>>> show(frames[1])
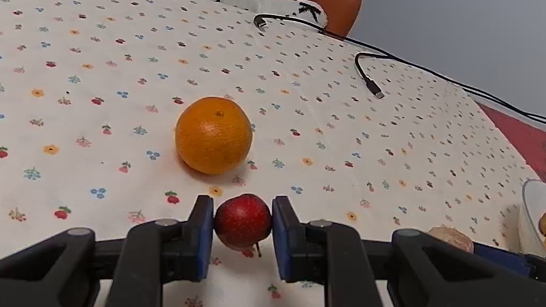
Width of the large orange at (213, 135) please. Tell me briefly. roughly 4.2 cm
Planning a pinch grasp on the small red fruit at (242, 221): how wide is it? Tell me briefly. Maybe 2.2 cm.
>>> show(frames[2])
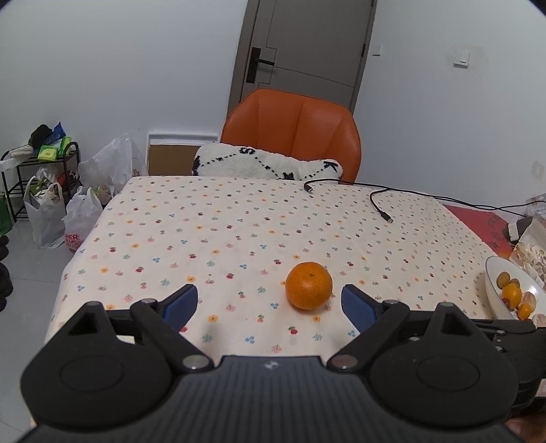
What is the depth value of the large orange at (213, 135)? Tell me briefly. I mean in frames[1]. Approximately 20.3 cm.
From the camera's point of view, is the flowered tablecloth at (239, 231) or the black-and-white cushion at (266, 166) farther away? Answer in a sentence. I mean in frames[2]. I think the black-and-white cushion.
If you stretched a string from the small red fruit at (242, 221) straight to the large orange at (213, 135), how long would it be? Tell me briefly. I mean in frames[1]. Just about 7.2 cm.
